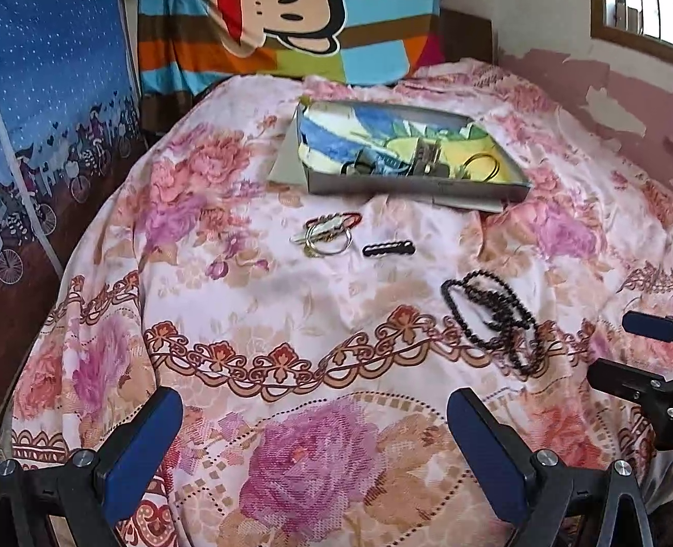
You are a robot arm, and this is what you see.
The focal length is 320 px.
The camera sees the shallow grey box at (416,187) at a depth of 15.9 inches.
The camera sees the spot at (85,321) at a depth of 8.7 inches.
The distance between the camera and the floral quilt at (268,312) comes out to 10.4 inches.
